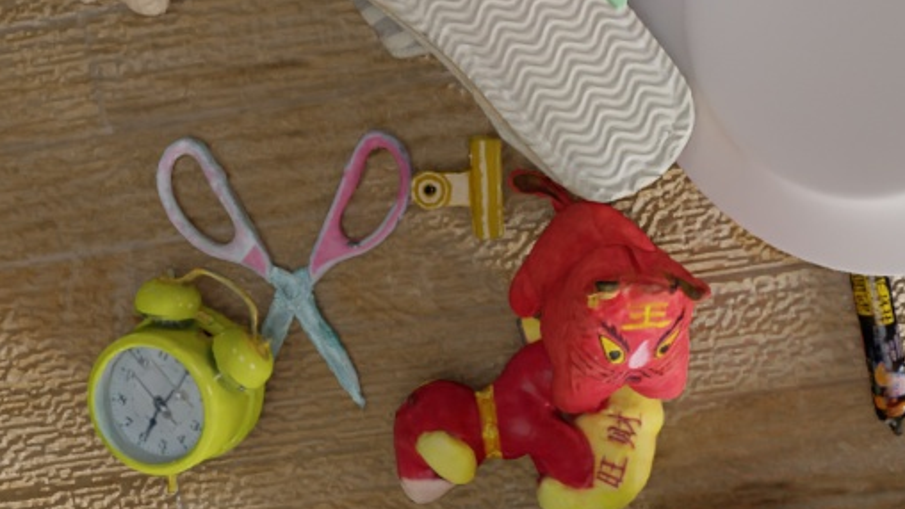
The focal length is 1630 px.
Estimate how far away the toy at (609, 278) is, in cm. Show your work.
Edges: (561, 186), (561, 412)
Actual size ≈ 10.9 cm
Size in the image = 412 - 186 = 226 px
Depth = focal length · actual size / size in the image = 1630 · 10.9 / 226 = 78.6 cm
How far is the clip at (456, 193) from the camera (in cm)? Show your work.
Edges: (481, 134), (481, 240)
Actual size ≈ 5.4 cm
Size in the image = 240 - 134 = 106 px
Depth = focal length · actual size / size in the image = 1630 · 5.4 / 106 = 83.0 cm
